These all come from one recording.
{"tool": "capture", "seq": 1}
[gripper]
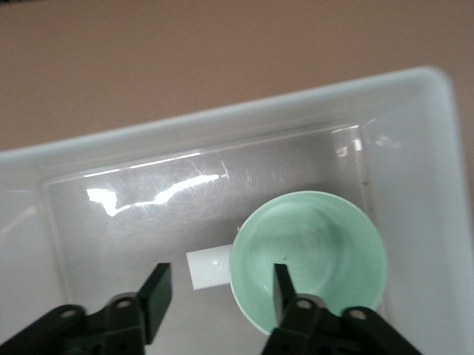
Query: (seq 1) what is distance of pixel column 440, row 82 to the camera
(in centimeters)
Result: 15.5 centimetres
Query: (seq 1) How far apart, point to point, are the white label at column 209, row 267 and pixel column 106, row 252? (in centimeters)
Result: 9.7 centimetres
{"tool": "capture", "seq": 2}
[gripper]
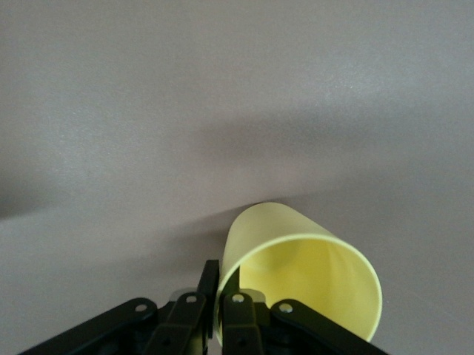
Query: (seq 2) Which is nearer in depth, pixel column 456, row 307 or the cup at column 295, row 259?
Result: the cup at column 295, row 259
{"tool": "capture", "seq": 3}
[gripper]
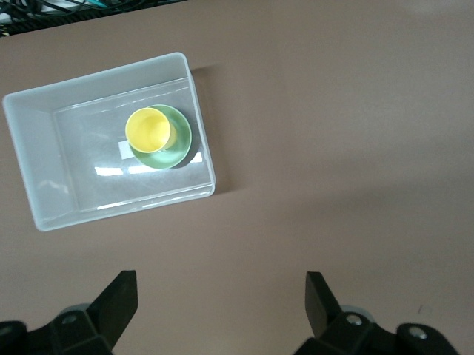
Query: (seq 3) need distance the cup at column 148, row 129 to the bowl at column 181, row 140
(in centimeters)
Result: 6.0 centimetres
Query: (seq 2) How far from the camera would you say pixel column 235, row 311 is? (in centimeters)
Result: 10.9 centimetres
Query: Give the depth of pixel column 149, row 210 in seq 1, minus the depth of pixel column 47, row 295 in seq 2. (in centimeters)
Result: 6.7 centimetres
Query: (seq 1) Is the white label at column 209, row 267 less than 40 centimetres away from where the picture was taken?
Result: yes
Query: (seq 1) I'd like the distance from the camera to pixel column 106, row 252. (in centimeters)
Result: 26.5 centimetres
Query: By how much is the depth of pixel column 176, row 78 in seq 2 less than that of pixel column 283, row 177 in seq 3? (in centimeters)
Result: 38.1 centimetres
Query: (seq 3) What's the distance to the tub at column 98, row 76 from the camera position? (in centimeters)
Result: 47.8 centimetres
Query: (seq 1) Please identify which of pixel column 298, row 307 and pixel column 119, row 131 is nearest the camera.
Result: pixel column 298, row 307
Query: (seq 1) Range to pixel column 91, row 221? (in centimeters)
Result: 26.4 centimetres
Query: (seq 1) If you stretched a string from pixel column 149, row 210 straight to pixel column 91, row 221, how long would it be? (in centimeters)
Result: 5.5 centimetres
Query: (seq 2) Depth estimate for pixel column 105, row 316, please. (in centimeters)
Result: 10.5 centimetres
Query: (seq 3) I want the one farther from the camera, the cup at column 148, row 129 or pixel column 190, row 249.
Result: pixel column 190, row 249
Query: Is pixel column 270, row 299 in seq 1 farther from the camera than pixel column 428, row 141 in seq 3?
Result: no
